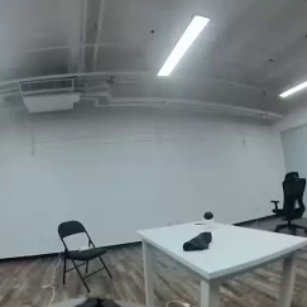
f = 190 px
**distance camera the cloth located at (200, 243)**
It's about 76.8 cm away.

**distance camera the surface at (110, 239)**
It's about 312.1 cm away.

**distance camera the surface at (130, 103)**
It's about 333.9 cm away.

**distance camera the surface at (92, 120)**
It's about 342.8 cm away.

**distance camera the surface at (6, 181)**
It's about 262.1 cm away.

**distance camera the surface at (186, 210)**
It's about 380.6 cm away.

